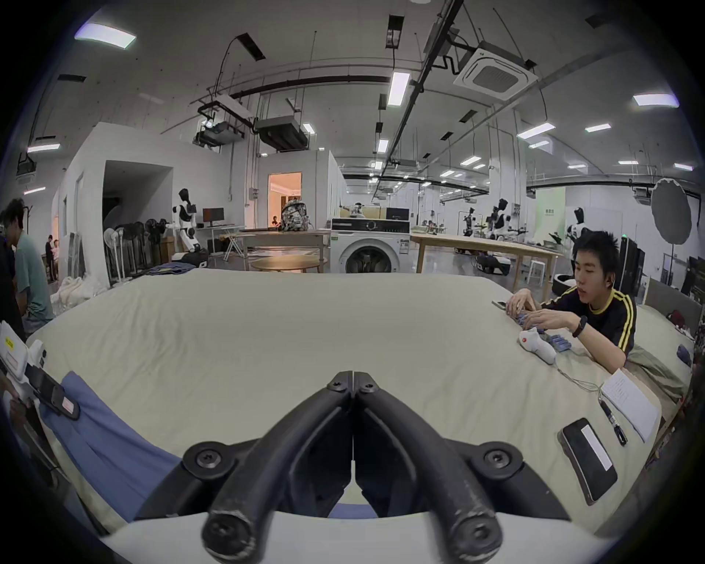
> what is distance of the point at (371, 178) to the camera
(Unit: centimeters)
676.3 cm
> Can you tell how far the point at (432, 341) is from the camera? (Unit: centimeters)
46.6 cm
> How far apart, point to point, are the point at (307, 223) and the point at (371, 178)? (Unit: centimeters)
602.0 cm
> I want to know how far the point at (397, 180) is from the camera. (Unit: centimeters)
663.0 cm
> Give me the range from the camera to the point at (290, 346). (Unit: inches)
17.2 in
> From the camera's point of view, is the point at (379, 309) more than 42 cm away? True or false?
True
